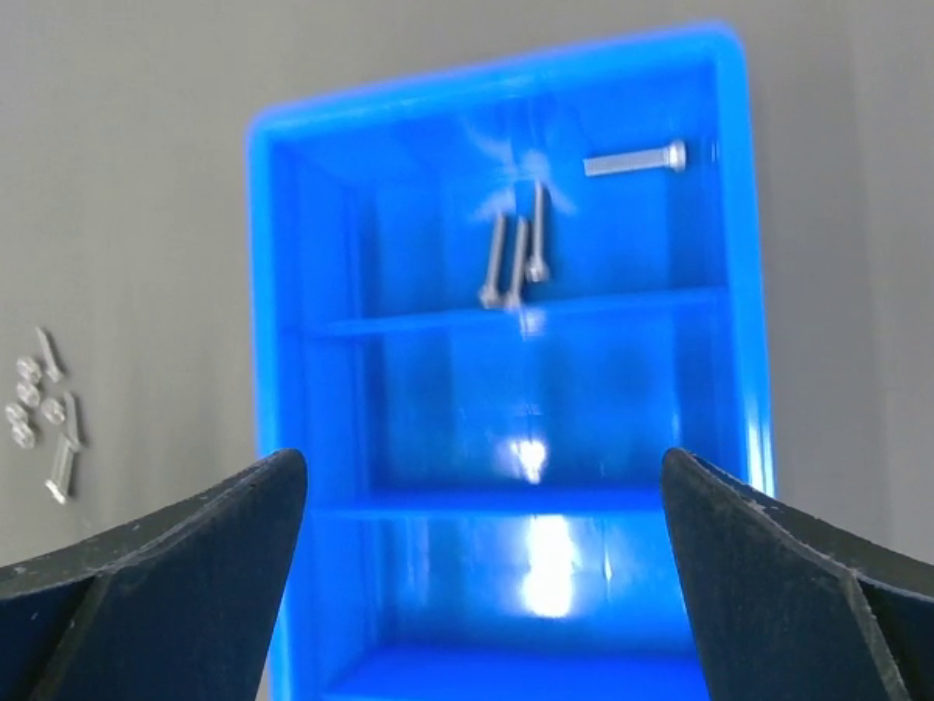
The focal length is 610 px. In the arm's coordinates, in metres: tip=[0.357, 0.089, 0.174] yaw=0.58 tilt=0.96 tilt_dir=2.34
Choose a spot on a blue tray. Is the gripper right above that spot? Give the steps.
Blue tray: pixel (485, 589)
Where the gripper would land: (570, 439)
Gap right in the picture ~ -0.045 m
Gap up in the picture ~ -0.077 m
Picture right, in the arm's axes = (cos(yaw), sin(yaw)) = (cos(0.58), sin(0.58)) = (0.836, 0.548)
Picture up, in the arm's axes = (-sin(yaw), cos(yaw)) = (-0.548, 0.836)
Move = gap right * picture right + gap up * picture up = -0.045 * (0.836, 0.548) + (-0.077) * (-0.548, 0.836) = (0.005, -0.089) m
Goal = tip + move = (0.357, 0.089) + (0.005, -0.089) = (0.362, 0.000) m
Distance to move = sqrt(0.005**2 + (-0.089)**2) = 0.089 m
Lined up (within 0.02 m)? 0.089 >= 0.02, so no
